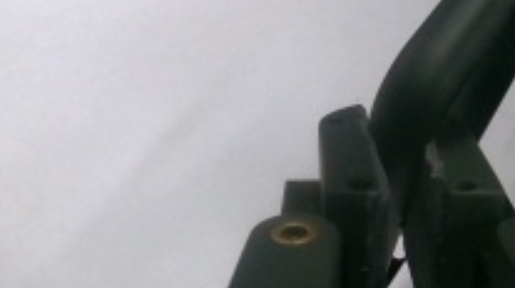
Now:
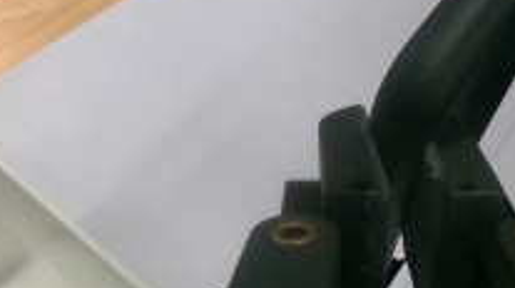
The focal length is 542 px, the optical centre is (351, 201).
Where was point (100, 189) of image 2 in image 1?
out of view
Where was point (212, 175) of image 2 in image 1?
[32, 172]
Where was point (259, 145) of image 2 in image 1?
[98, 136]
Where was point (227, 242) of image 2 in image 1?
[42, 253]
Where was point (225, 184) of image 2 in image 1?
[47, 184]
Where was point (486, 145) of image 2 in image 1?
hidden
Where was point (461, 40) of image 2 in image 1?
on the gripper
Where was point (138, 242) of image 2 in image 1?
out of view
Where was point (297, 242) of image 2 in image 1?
on the gripper
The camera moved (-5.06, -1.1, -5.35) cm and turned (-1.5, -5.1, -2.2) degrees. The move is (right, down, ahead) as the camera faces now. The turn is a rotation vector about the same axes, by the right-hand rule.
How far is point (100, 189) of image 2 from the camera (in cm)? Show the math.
In image 1: out of view, so can't triangulate
Estimated depth: about 32.5 cm
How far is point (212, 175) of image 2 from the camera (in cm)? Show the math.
In image 1: (32, 172)
Lens distortion: small
Corrected for the turn = (32, 172) rotated by (1.5, 5.1, 2.2) degrees = (95, 149)
Parallax in x = 95 - 212 = -117 px
Pixels from centre = 95 - 351 = -256 px
Depth = (focal length * move right - pixels from centre * move ahead) / parallax = (542 * (-5.06) - (-256) * (-5.35)) / (-117) = (-2742.52 - 1369.6) / (-117) = -4112.12 / (-117) = 35.1 cm
